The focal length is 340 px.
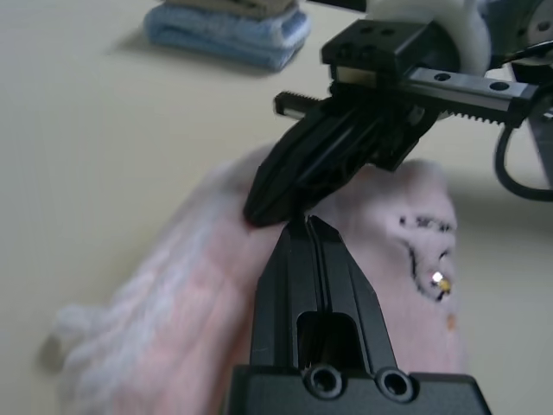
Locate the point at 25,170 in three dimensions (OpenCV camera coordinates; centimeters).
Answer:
(-16.1, -2.5, 21.7)

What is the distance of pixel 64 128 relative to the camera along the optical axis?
0.250 m

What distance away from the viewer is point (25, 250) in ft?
0.583

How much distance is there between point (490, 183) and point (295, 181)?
0.186m

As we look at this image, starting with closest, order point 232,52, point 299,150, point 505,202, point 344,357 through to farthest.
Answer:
point 344,357
point 299,150
point 505,202
point 232,52

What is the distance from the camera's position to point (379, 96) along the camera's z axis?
0.540 feet

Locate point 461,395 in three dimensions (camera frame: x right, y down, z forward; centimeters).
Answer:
(3.3, 3.3, 6.1)

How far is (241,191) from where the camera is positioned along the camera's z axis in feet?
0.612

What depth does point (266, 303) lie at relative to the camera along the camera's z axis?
3.36 inches

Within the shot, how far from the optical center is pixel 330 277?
0.092 metres

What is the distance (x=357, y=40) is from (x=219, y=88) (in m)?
0.179

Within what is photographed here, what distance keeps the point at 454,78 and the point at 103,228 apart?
0.632 ft

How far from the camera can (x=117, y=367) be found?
0.099m

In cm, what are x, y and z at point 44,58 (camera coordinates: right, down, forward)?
(-21.9, -14.2, 32.0)

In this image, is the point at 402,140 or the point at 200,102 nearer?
the point at 402,140

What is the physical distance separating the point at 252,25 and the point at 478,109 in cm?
25.2

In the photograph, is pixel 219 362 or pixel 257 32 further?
pixel 257 32

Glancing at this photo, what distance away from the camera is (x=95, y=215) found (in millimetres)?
199

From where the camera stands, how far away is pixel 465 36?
0.162 meters

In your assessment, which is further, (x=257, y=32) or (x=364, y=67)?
(x=257, y=32)

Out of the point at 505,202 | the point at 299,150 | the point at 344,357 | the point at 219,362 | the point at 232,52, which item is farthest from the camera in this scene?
the point at 232,52

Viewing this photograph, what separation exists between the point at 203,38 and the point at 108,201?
229mm

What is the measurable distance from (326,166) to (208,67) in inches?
9.69
